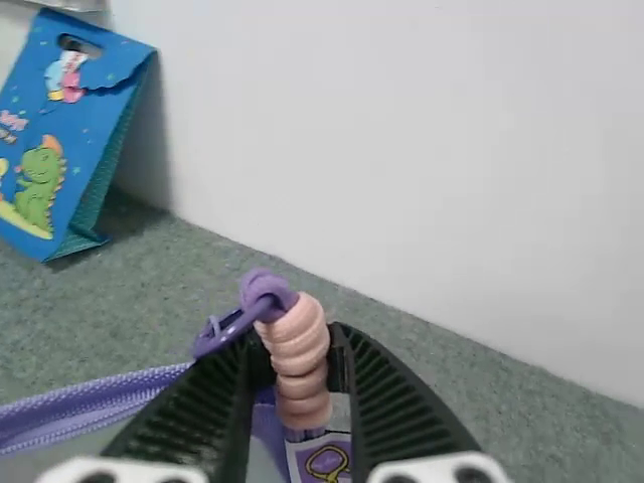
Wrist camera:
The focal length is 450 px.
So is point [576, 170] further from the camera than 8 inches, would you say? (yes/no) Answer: Yes
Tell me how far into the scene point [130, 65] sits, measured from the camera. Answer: 19.8 inches
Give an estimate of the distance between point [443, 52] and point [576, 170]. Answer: 5.7 inches
